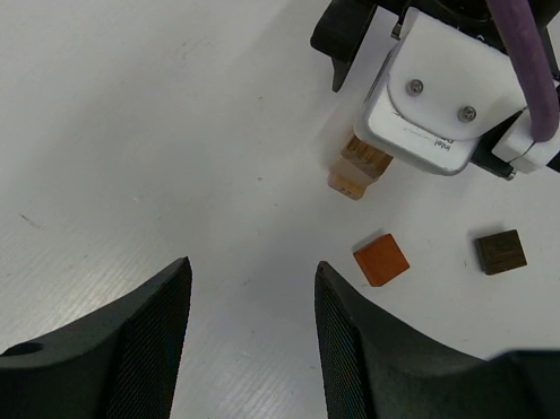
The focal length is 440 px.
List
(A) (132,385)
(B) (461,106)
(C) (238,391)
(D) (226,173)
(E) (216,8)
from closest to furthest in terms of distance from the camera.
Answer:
(A) (132,385), (B) (461,106), (C) (238,391), (D) (226,173), (E) (216,8)

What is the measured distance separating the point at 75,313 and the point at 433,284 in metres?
0.26

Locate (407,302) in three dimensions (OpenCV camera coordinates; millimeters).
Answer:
(98, 71, 341)

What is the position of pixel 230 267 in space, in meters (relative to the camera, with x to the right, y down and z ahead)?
(-0.036, 0.041, 0.315)

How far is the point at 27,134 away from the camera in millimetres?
301

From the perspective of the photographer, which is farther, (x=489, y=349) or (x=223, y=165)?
(x=489, y=349)

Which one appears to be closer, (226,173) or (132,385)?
(132,385)

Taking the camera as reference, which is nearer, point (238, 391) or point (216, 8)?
point (238, 391)

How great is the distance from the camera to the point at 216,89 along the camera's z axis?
0.34 meters

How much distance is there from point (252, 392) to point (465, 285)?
0.19 metres

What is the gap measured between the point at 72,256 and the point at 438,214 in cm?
27.7

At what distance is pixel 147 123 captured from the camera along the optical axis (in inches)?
12.61

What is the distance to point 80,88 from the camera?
0.31 meters

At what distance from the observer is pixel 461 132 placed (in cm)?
14.9

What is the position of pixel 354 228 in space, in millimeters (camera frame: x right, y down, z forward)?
(57, 15, 341)

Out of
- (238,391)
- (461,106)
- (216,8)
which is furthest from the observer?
(216,8)

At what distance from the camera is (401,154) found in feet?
0.52

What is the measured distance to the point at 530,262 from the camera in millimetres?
370

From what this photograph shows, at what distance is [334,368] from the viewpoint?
0.10 metres

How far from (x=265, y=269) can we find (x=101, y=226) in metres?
0.12

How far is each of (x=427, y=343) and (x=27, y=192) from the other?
0.29m

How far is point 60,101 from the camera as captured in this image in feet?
1.02

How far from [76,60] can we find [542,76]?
11.99 inches
